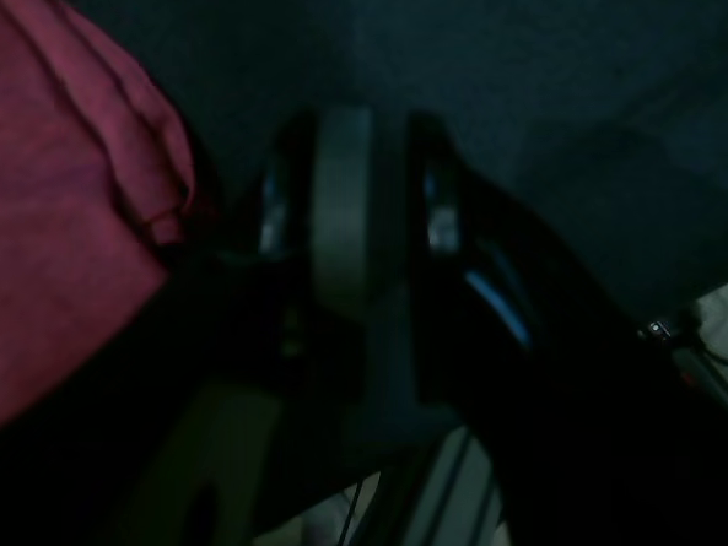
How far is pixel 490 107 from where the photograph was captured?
19.6cm

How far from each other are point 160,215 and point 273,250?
0.171 meters

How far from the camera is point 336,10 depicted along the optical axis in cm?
20.1

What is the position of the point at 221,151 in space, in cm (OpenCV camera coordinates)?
(-5.0, -4.3, 23.5)

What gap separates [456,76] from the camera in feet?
0.644

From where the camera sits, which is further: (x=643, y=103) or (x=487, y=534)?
(x=487, y=534)

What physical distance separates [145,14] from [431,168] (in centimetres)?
17.6

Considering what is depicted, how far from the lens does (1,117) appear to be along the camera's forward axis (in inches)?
9.42

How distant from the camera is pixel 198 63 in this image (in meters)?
0.224

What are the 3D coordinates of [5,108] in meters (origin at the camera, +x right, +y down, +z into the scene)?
(-0.128, -0.059, 0.239)

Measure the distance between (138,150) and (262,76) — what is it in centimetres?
5.3

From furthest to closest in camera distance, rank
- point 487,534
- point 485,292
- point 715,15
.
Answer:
point 487,534 → point 715,15 → point 485,292

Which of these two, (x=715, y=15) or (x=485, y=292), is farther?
(x=715, y=15)

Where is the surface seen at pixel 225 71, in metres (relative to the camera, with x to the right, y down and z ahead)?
(-0.047, -0.068, 0.222)

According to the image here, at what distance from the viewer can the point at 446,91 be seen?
0.199 metres

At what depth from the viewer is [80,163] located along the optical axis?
240 millimetres

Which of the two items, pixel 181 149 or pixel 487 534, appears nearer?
pixel 181 149

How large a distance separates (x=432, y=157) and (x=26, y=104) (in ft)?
0.668

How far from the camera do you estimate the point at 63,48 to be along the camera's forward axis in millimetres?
230

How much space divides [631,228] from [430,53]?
7.9 cm

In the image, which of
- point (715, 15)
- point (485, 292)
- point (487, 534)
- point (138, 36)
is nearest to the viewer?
point (485, 292)

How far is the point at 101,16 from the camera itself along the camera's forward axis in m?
0.230
